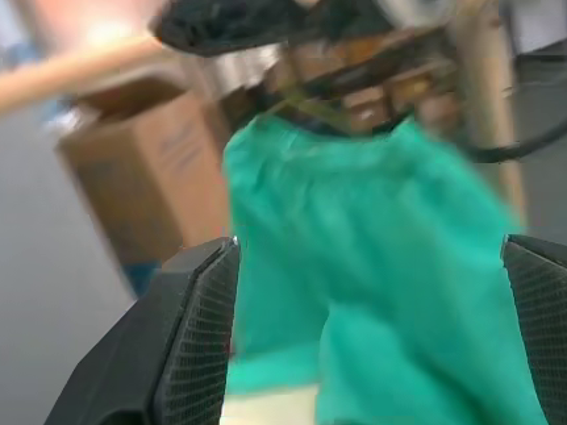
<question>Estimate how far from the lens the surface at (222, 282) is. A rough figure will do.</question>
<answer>4 inches</answer>
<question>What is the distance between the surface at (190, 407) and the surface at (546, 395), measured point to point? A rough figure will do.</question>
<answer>2 inches</answer>
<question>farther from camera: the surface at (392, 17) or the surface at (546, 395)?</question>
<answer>the surface at (392, 17)</answer>
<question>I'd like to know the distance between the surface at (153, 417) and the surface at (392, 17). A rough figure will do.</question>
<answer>6 inches</answer>
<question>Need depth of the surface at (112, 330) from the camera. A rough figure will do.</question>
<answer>3 inches</answer>
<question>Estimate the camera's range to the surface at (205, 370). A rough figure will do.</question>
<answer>3 inches</answer>
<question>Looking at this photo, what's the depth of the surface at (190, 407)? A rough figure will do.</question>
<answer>3 inches</answer>
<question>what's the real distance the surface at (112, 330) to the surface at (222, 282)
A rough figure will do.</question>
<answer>1 inch</answer>
